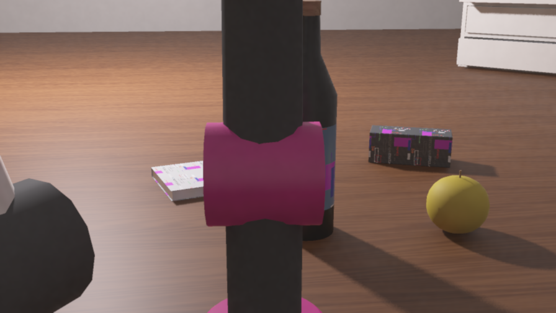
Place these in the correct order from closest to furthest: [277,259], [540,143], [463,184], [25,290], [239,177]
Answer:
1. [25,290]
2. [239,177]
3. [277,259]
4. [463,184]
5. [540,143]

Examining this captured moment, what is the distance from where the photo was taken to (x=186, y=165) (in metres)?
1.035

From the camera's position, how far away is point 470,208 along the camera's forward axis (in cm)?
76.2

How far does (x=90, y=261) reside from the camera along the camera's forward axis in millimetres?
418

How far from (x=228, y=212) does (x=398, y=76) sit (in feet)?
5.616

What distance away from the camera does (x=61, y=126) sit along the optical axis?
1378 millimetres

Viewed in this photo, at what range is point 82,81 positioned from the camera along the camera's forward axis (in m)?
1.971

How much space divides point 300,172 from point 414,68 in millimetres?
1912

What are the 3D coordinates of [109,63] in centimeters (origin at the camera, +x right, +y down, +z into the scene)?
(-67.6, -37.5, 240.3)

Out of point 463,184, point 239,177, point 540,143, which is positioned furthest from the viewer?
point 540,143

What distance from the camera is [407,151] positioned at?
1088 millimetres

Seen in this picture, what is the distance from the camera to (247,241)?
1.575 ft

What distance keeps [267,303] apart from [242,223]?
72 mm

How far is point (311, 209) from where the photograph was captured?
46.4cm

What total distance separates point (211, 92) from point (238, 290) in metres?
1.329

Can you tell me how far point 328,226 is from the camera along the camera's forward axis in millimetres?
788

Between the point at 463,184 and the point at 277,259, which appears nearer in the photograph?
the point at 277,259

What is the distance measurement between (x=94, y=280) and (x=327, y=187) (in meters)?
0.303

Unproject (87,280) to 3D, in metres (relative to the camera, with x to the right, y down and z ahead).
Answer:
(-0.135, 0.087, 0.423)

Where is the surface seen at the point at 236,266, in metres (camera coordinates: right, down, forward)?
(-0.034, 0.090, 0.494)

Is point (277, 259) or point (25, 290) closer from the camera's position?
point (25, 290)

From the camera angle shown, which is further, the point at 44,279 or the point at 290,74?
the point at 290,74

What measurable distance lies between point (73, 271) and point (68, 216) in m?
0.037
